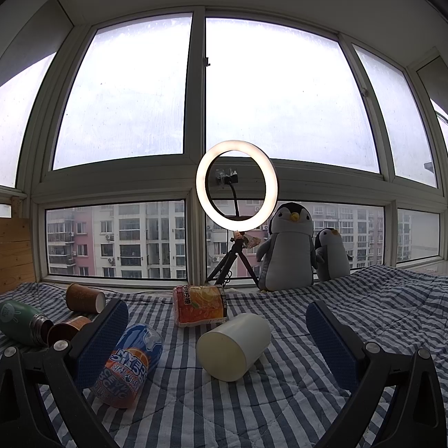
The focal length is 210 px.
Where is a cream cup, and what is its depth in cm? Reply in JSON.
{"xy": [232, 346], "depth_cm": 23.0}
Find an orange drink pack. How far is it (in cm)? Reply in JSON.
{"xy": [200, 304], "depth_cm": 39.1}
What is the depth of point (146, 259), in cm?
76.8
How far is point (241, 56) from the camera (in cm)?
72.3
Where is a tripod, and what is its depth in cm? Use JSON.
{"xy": [236, 248], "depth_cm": 64.1}
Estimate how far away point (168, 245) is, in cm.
76.8
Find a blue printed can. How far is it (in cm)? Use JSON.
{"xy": [127, 365], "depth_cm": 18.9}
